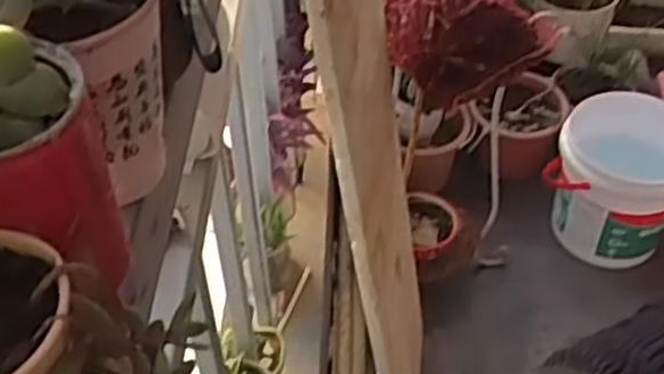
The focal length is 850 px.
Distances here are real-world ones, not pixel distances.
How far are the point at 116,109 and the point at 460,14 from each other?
0.875 meters

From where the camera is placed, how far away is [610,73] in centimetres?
196.2

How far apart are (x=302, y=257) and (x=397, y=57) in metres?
0.381

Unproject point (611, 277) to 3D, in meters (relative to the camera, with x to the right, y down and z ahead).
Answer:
(0.586, 0.191, 1.769)

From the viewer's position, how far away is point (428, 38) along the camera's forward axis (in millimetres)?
1160

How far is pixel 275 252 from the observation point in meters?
1.126

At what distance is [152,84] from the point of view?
380 millimetres

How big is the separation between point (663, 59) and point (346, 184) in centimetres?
138.3

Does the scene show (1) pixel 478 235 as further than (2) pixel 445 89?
Yes

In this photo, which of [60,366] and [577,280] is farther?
[577,280]

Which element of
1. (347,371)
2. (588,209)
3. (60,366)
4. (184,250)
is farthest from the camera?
(588,209)

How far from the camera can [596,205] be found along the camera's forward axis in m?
1.639

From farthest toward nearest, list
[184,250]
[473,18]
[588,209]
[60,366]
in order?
[588,209] → [473,18] → [184,250] → [60,366]

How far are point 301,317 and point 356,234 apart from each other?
0.379 m

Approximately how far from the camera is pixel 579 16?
1900mm

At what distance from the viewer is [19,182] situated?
0.284m

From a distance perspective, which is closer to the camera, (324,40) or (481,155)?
(324,40)

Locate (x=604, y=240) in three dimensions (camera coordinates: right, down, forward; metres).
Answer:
(0.542, 0.106, 1.677)

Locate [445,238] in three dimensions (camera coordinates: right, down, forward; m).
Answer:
(0.217, 0.098, 1.625)

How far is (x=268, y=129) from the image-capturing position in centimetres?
115.5

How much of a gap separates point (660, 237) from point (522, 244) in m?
0.271

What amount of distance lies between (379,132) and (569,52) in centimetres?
97.7

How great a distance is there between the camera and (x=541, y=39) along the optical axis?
1.195m
